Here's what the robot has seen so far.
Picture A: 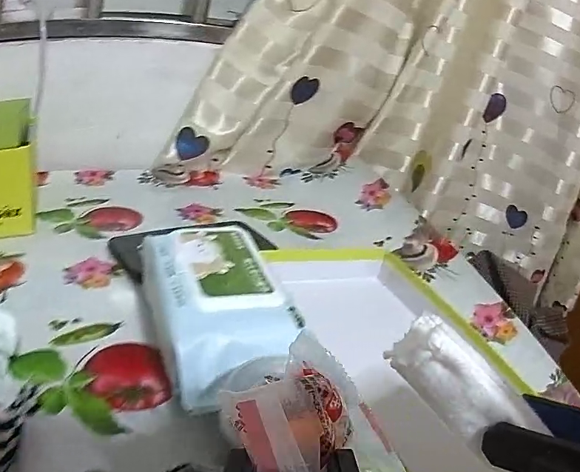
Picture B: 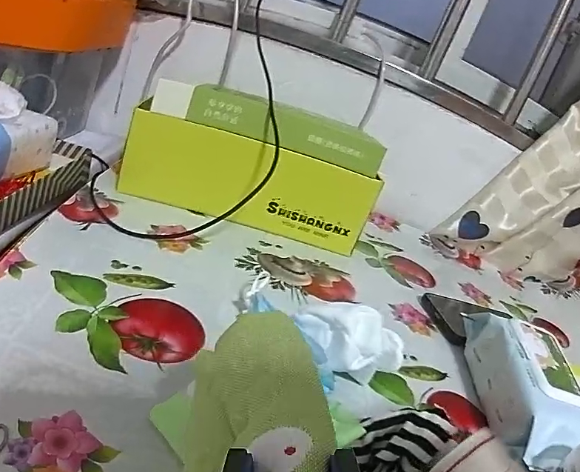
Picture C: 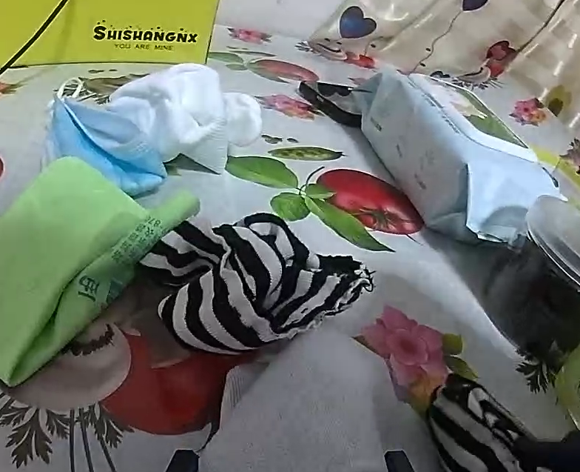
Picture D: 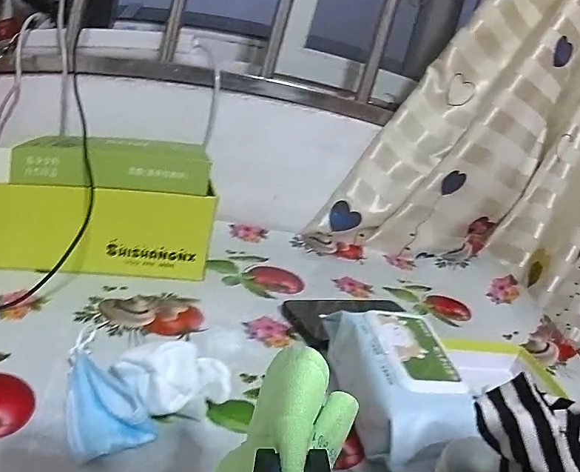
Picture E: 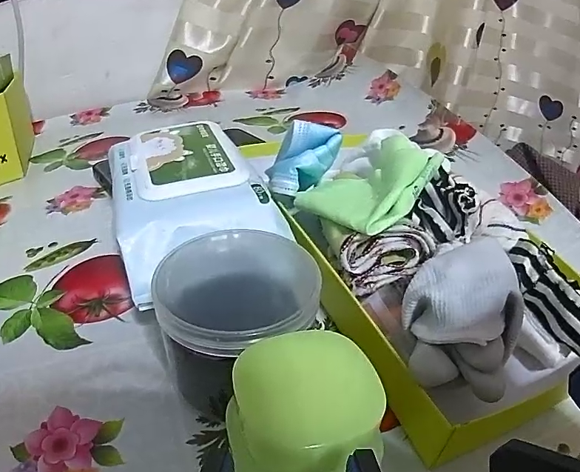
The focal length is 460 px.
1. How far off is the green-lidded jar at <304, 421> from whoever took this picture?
About 128 mm
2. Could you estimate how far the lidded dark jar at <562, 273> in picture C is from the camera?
About 178 mm
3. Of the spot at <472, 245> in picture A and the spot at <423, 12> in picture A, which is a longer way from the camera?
The spot at <472, 245> in picture A
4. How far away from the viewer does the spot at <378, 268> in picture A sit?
About 476 mm
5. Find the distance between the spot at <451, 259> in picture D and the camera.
About 726 mm
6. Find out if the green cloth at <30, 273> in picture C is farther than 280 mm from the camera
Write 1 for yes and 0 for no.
0
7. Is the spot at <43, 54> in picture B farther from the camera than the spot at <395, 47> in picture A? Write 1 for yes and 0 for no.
0
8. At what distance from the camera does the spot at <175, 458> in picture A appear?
About 230 mm
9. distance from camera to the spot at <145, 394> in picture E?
About 203 mm
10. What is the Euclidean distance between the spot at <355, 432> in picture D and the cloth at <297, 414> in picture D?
About 228 mm
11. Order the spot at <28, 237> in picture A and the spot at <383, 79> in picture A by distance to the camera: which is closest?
The spot at <28, 237> in picture A
